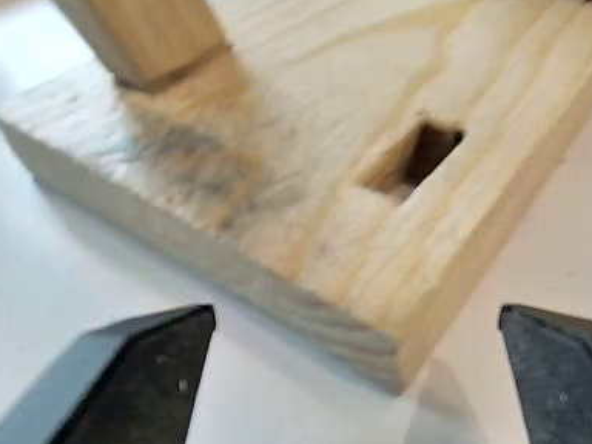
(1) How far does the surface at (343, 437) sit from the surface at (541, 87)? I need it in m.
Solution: ~0.116 meters
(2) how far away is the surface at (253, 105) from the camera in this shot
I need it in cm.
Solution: ~14.6 centimeters
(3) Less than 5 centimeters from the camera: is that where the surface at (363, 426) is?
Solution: No
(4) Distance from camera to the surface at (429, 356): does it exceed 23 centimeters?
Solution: No
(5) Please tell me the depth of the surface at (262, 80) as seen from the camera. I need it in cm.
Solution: ~15.5 centimeters
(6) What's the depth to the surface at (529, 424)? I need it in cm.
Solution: ~8.0 centimeters
